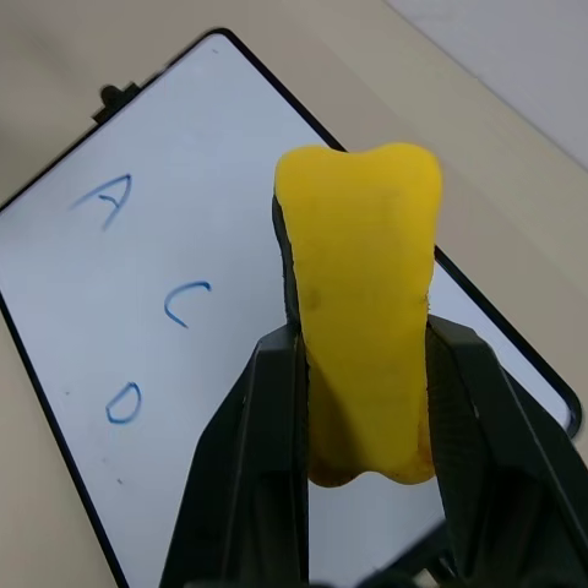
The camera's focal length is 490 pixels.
Query: What's the physical length of the eraser at pixel 360,319?
(a) 13.8 cm
(b) 6.1 cm
(c) 9.2 cm
Result: (b) 6.1 cm
Query: Please work out how wide the eraser at pixel 360,319 is.
(a) 1.4 cm
(b) 2.6 cm
(c) 0.7 cm
(d) 5.0 cm
Result: (b) 2.6 cm
